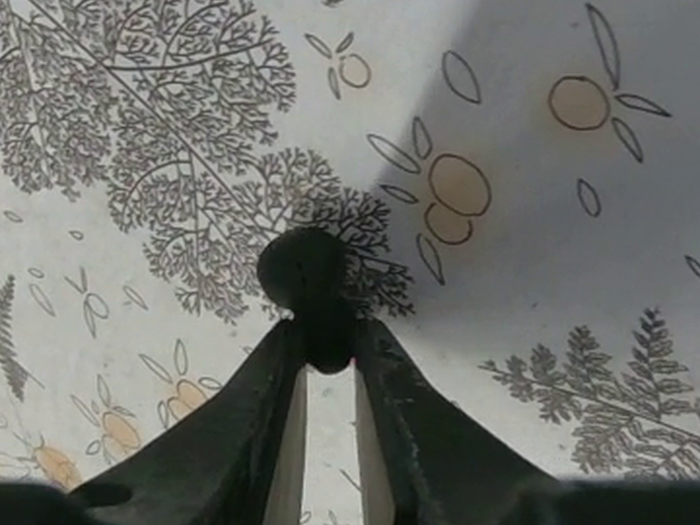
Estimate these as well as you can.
Operator: Hey, which is nearer the camera, the point at [617, 331] or the point at [119, 189]? Tell me briefly.
Robot: Looks like the point at [617, 331].
Operator: Could you estimate how far the black bud @ [300, 269] is from the camera? Tell me briefly.
Robot: 0.149 m, roughly.
Operator: Depth of the point at [117, 158] minus depth of the point at [580, 345]? Tell me briefly.
Robot: 0.034 m, approximately.
Operator: What's the distance to the point at [269, 485] from the camera position? Tell me briefly.
Robot: Looks like 0.086 m.
Operator: Please report the distance between the lens and the point at [607, 407]. Answer in a sentence.
Robot: The camera is 0.141 m from the point at [607, 407].
Operator: The black bud @ [300, 269] and the point at [580, 345]: distance? Tell me briefly.
Robot: ~0.049 m
Operator: Tell me how far into the scene the point at [195, 391] sits, measured from the camera. Answer in a sentence.
Robot: The point at [195, 391] sits about 0.198 m away.
